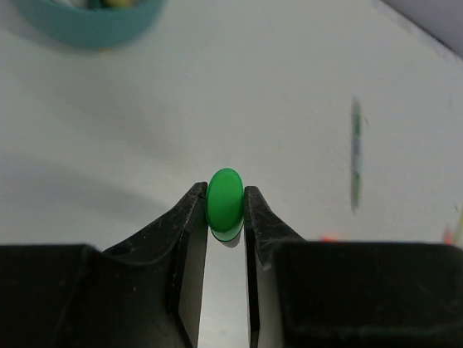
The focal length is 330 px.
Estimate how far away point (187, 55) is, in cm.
36.0
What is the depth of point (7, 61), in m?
0.297
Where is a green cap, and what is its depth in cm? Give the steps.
Location: (225, 189)
Edges: (225, 169), (225, 241)
Span in pixels = 241 - 169 = 72 px
Real span ≈ 2.9 cm
Distance from the camera = focal length * real span / span in pixels = 330 * 2.9 / 72 = 13.3 cm
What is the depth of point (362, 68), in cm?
45.0
